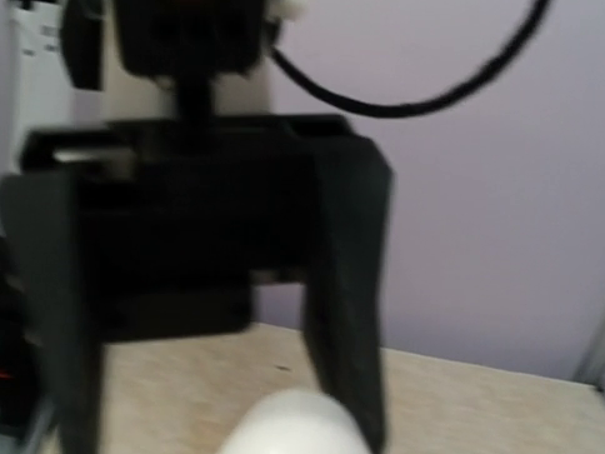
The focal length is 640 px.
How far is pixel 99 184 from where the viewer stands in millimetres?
173

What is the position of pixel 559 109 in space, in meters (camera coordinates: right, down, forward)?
(0.325, -0.149, 0.769)

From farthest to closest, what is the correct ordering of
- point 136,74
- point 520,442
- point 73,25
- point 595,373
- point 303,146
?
point 595,373
point 520,442
point 73,25
point 303,146
point 136,74

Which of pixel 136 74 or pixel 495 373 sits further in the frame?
pixel 495 373

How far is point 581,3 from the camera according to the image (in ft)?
2.347

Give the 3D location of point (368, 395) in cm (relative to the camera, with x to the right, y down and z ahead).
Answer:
(1.4, 3.6, 13.4)

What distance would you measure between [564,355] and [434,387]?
289 millimetres

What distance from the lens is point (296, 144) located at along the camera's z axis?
0.176 m

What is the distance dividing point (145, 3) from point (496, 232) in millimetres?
754

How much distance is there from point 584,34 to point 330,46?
31.7 centimetres

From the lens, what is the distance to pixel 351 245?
154 millimetres

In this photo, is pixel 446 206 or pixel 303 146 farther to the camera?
pixel 446 206

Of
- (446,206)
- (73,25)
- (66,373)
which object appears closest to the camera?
(66,373)

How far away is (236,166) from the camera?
0.556 feet

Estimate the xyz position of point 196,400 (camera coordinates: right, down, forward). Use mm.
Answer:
(-106, 174, 621)

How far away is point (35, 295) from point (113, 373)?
0.516m

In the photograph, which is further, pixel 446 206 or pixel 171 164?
pixel 446 206

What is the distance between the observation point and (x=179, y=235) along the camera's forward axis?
182mm

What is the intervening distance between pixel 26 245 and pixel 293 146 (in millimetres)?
75

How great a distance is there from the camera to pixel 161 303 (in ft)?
0.629

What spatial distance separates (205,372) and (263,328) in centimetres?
13.4

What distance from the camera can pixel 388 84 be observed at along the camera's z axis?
0.735m

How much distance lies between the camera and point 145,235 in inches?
7.04
